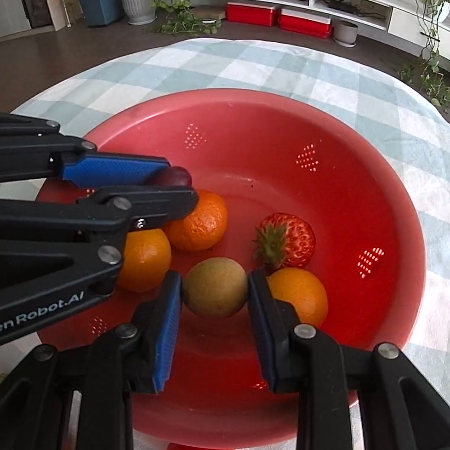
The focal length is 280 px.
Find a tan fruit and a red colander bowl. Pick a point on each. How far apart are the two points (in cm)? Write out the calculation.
Tan fruit: pixel (216, 287), depth: about 10.1 cm
Red colander bowl: pixel (270, 152), depth: about 18.3 cm
Gap in the image plane: about 7.5 cm
Depth gap = 18.3 - 10.1 = 8.2 cm
Straight-line distance = sqrt(gap in the image plane^2 + depth gap^2) = sqrt(7.5^2 + 8.2^2) = 11.1 cm
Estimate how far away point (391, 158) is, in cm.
21.3
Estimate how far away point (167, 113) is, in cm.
17.2
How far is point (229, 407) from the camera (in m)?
0.083
